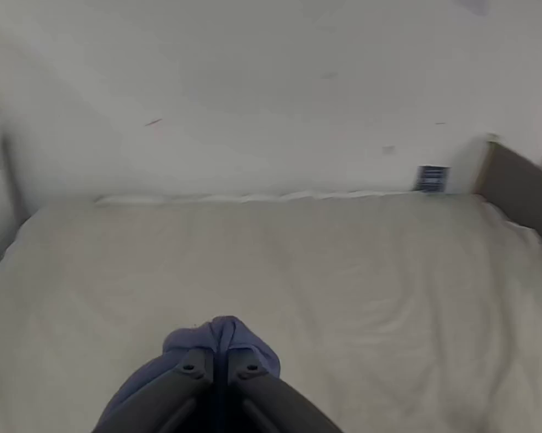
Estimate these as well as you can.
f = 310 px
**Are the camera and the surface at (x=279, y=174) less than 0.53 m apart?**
No.

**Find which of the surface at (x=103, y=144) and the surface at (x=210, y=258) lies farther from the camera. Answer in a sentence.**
I'd go with the surface at (x=103, y=144).

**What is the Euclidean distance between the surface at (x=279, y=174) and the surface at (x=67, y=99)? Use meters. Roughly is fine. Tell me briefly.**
roughly 0.9 m

